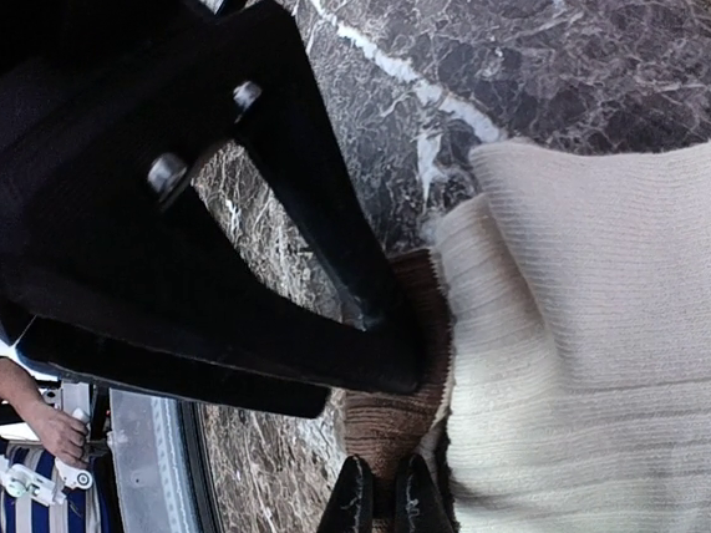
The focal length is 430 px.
Query: My fingers need to get to the ribbed cream fabric located at <620, 287>. Left or right, up or down, forward or back, by how much each? Tell me briefly.
Result: Shift 1.6 in to the right, 2.2 in up and 0.2 in back.
